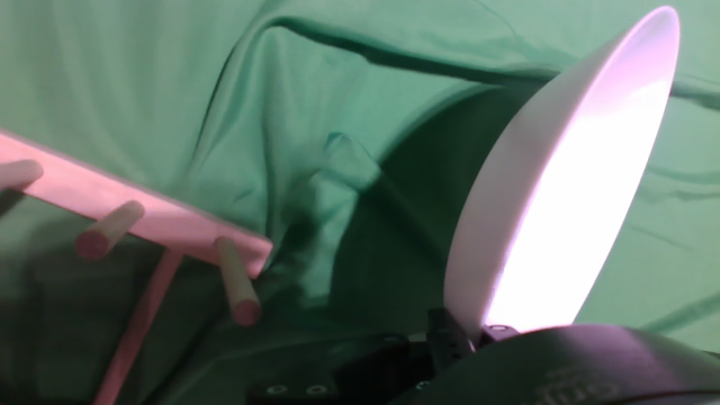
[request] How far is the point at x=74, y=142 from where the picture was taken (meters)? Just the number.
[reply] 0.231
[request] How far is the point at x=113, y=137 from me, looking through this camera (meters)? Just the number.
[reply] 0.236
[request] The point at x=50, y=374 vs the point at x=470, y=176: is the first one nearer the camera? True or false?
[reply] True
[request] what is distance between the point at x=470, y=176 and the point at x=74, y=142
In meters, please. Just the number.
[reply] 0.209
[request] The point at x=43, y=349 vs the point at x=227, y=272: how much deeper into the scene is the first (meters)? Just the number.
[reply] 0.046
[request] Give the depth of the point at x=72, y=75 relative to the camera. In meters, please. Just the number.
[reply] 0.228
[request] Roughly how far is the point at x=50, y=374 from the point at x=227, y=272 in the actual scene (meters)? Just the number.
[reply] 0.118
